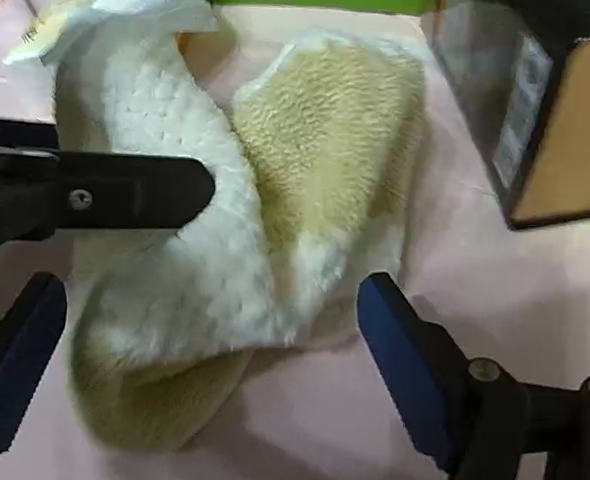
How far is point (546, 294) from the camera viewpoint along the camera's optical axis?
15.0 cm

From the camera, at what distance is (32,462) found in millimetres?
132

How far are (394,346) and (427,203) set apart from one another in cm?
9.3

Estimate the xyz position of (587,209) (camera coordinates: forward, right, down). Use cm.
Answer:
(15.8, 12.3, -0.6)

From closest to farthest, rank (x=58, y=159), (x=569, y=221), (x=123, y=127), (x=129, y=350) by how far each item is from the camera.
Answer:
(x=58, y=159)
(x=129, y=350)
(x=123, y=127)
(x=569, y=221)

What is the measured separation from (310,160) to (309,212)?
15mm

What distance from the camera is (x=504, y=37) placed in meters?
0.132

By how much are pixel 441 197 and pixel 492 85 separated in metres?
0.050

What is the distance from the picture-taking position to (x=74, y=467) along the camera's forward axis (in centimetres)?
13.1

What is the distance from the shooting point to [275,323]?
0.123 meters

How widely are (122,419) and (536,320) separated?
5.56 inches

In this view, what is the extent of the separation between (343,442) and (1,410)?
9.8 centimetres

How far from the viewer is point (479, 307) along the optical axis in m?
0.151

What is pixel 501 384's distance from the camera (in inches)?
3.05

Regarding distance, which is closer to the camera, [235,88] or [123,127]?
[123,127]

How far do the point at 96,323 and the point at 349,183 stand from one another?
0.080 m

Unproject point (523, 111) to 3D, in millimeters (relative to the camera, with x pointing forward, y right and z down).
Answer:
(129, 76, -38)

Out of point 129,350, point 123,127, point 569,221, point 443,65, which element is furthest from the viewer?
point 443,65

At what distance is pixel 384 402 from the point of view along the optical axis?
13.6cm

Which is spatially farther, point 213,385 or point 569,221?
point 569,221

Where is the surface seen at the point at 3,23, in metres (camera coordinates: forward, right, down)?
(0.301, -0.255, -0.186)

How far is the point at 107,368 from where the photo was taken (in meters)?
0.111

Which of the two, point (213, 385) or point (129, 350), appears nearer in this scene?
point (129, 350)
